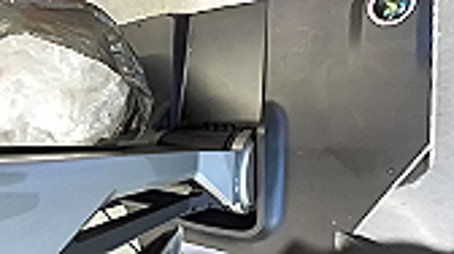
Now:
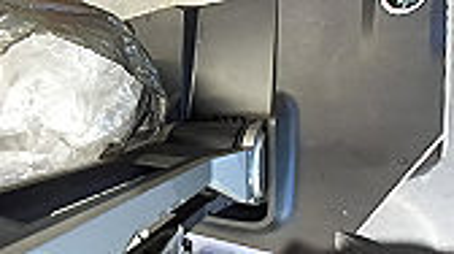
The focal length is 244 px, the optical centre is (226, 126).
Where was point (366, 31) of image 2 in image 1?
[354, 41]
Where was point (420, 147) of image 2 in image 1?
[407, 158]
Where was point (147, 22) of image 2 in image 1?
[139, 28]
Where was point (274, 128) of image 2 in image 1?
[263, 136]
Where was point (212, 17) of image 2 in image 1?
[201, 25]
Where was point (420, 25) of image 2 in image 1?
[406, 36]
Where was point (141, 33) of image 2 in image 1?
[133, 39]
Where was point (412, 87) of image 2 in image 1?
[399, 98]
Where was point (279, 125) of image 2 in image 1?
[268, 133]
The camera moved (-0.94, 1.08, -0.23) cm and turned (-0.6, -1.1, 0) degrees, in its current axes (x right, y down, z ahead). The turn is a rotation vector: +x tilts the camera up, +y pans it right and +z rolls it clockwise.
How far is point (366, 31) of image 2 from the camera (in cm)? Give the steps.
Match in image 1: (354, 41)
Lens distortion: small
Corrected for the turn = (354, 41) rotated by (0.6, 1.1, 0) degrees = (361, 37)
Shift in y = 37 - 31 = 6 px, too small to triangulate
Depth by eye ≈ 35.9 cm
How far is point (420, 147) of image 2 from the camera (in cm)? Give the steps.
Match in image 1: (407, 158)
Lens distortion: small
Corrected for the turn = (407, 158) rotated by (0.6, 1.1, 0) degrees = (414, 156)
Shift in y = 156 - 147 = 9 px, too small to triangulate
Depth by eye ≈ 33.4 cm
